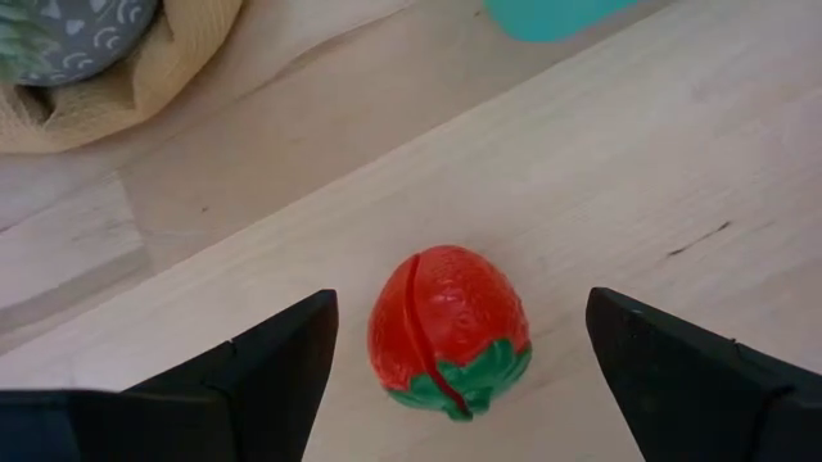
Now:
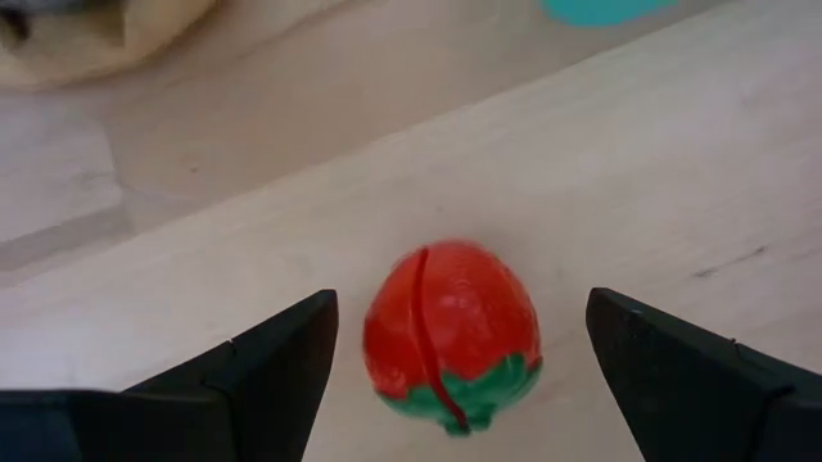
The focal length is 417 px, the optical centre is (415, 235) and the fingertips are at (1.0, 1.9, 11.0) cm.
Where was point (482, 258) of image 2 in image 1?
[467, 258]
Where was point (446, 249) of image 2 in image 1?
[434, 254]
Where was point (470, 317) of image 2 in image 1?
[459, 310]
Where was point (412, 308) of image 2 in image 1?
[407, 308]
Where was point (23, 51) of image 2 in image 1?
[50, 124]
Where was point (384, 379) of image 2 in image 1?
[389, 375]
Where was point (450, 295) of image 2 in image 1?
[439, 293]
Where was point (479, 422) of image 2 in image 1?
[478, 405]
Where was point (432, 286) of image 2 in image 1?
[423, 287]
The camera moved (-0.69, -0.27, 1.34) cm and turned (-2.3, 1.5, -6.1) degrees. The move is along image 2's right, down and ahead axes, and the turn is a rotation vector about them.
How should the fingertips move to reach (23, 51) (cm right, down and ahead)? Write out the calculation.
In image 1: (50, 124)
Lens distortion: small, but the parallax is too slight for a reliable depth
Estimated depth: about 12.8 cm
Right of the camera = (x - centre x) * depth / focal length = (23 - 415) * 12.8 / 417 = -12.0 cm
Down from the camera = (y - centre y) * depth / focal length = (51 - 235) * 12.8 / 417 = -5.6 cm
Offset = (right, down, depth) - fingertips = (-12.0, -5.6, 12.8) - (1.0, 1.9, 11.0) = (-13.0, -7.5, 1.8) cm
If I closed now, would that point be between the fingertips? no
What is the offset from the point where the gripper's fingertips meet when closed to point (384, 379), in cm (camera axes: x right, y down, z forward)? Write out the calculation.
In image 1: (389, 375)
Lens distortion: small
Corrected for the turn = (389, 375) rotated by (2.3, -1.5, 6.1) degrees = (365, 353)
Disparity in y = 353 - 379 = -26 px
Pixels from centre = 353 - 235 = 118 px
Depth = (focal length * move down - pixels from centre * move ahead) / disparity = (417 * (-0.27) - 118 * 1.34) / (-26) = (-112.59 - 158.12) / (-26) = -270.71 / (-26) = 10.4 cm
Right of the camera = (x - centre x) * depth / focal length = (384 - 415) * 10.4 / 417 = -0.8 cm
Down from the camera = (y - centre y) * depth / focal length = (379 - 235) * 10.4 / 417 = 3.6 cm
Offset = (right, down, depth) - fingertips = (-0.8, 3.6, 10.4) - (1.0, 1.9, 11.0) = (-1.8, 1.7, -0.6) cm
If I closed now, would that point be between the fingertips? maybe
